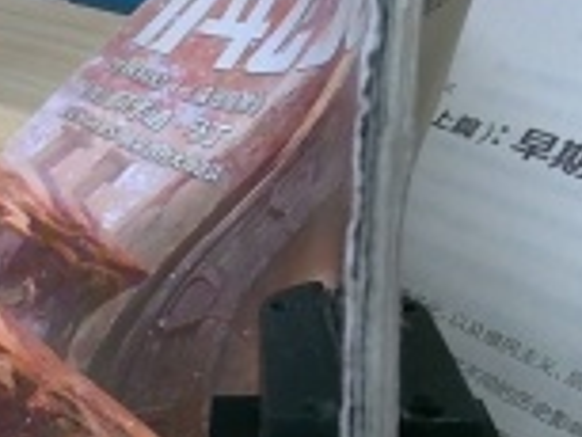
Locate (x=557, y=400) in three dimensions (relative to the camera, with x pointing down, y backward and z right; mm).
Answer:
(29, -132, 43)

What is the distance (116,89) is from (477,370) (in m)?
0.122

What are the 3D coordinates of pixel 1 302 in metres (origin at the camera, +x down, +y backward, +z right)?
(0.019, -0.181, -0.064)

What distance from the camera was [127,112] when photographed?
0.207 metres

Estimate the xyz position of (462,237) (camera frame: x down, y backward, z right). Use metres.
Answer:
(0.004, -0.158, 0.032)

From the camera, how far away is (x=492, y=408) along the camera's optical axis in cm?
13.4

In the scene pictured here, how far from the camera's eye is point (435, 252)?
0.157 m

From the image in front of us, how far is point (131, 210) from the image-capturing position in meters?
0.185

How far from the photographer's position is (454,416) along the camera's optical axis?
0.251 feet

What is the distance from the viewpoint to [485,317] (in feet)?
0.475

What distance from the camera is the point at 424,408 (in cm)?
7.9

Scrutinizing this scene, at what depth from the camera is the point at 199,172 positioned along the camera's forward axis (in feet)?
0.610

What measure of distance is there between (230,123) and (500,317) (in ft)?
0.262

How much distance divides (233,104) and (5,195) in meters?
0.060

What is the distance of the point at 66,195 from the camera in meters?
0.195

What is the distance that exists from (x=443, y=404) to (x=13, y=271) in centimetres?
13.2

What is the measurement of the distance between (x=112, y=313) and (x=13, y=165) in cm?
6.1

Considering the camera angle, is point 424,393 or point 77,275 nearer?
point 424,393

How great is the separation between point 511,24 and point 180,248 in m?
0.089
